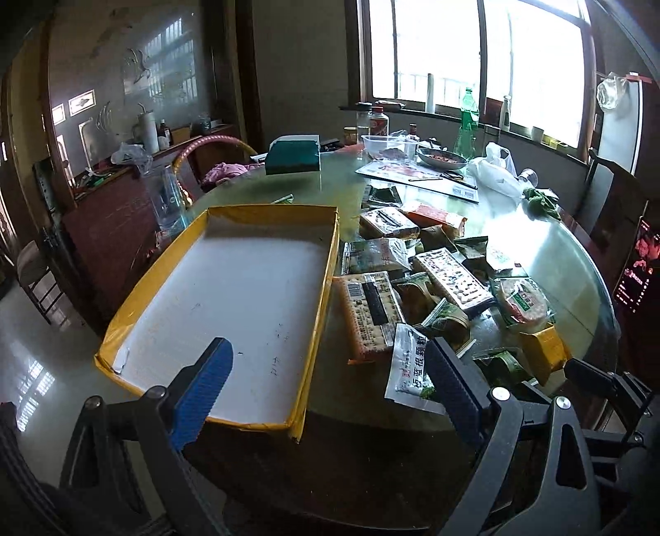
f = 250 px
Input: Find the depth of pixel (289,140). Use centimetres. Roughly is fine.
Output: Depth: 56 centimetres.
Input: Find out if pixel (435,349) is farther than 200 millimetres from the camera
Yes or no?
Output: No
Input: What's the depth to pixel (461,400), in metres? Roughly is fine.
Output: The camera is 0.07 metres from pixel (461,400).
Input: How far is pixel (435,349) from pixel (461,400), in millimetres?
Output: Looks like 31 millimetres.
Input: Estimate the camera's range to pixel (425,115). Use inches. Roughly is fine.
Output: I'd say 53 inches.
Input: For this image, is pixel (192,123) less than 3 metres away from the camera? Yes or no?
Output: Yes
